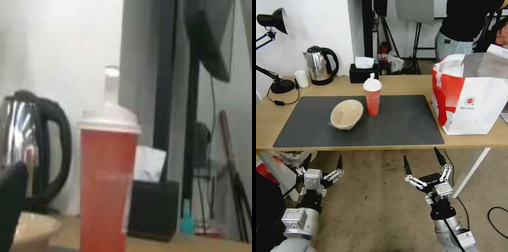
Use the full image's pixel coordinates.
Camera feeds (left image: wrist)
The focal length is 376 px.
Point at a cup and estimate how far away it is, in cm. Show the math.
Pixel: (107, 208)
Endpoints: (80, 183), (130, 184)
Size in the image = √((130 - 80)² + (184 - 183)²) = 50 px
True size ≈ 6.6 cm
Depth = focal length × true size / size in the image = 376 × 6.6 / 50 = 49.6 cm
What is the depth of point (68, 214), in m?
1.005
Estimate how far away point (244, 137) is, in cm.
309.3
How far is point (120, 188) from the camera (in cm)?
49.0
